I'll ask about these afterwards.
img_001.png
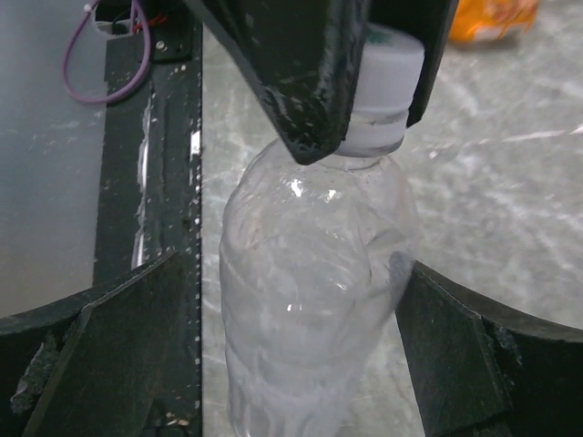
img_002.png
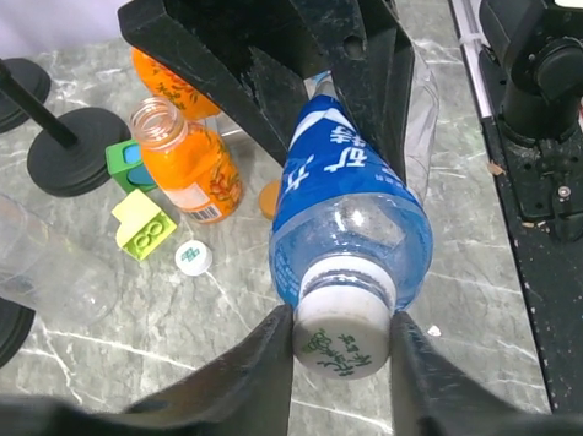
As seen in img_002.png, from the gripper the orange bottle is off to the left.
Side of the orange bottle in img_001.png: right.
